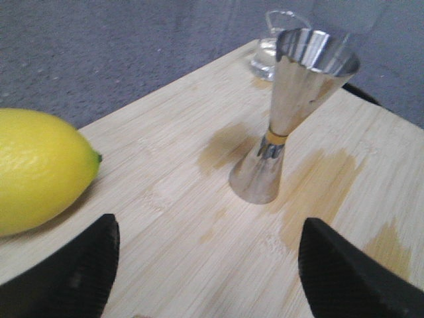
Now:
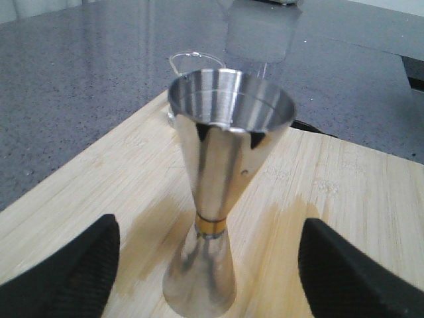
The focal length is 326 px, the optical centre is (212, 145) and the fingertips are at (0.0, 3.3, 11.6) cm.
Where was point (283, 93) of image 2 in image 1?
[354, 56]
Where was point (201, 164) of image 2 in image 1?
[284, 89]
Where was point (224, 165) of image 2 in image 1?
[297, 94]
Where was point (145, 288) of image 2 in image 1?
[217, 174]
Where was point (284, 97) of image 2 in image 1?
[353, 58]
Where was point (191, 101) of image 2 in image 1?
[289, 49]
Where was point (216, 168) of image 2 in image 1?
[291, 96]
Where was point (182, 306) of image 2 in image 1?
[240, 191]
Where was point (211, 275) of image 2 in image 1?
[265, 175]
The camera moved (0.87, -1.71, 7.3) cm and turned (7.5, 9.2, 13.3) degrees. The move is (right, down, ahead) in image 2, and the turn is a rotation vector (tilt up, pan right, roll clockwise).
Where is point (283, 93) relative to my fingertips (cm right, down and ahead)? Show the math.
Same point in image 1: (354, 56)
Lens distortion: small, but the point shifts too little to triangulate reliably
Depth by eye ≈ 13.6 cm
Right of the camera = (x - centre x) · depth / focal length = (283 - 212) · 13.6 / 326 = 3.0 cm
Down from the camera = (y - centre y) · depth / focal length = (93 - 145) · 13.6 / 326 = -2.2 cm
From the fingertips = (right, down, depth) - fingertips = (3.0, -2.2, 13.6) - (0.0, 3.3, 11.6) = (3.0, -5.5, 2.0) cm
Between the fingers? no
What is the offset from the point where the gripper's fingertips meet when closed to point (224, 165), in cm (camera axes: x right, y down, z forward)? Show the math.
Same point in image 1: (297, 94)
Lens distortion: small
Without the rotation = (297, 94) rotated by (-7.5, -9.2, -13.3) degrees = (234, 126)
Disparity in y = 126 - 165 = -39 px
Pixels from centre = 126 - 145 = -19 px
Depth = (focal length · move down - pixels from centre · move ahead) / disparity = (326 · (-1.71) - (-19) · 7.3) / (-39) = (-557.46 - (-138.7)) / (-39) = -418.76 / (-39) = 10.7 cm
Right of the camera = (x - centre x) · depth / focal length = (224 - 212) · 10.7 / 326 = 0.4 cm
Down from the camera = (y - centre y) · depth / focal length = (165 - 145) · 10.7 / 326 = 0.7 cm
From the fingertips = (right, down, depth) - fingertips = (0.4, 0.7, 10.7) - (0.0, 3.3, 11.6) = (0.4, -2.6, -0.9) cm
Between the fingers? no
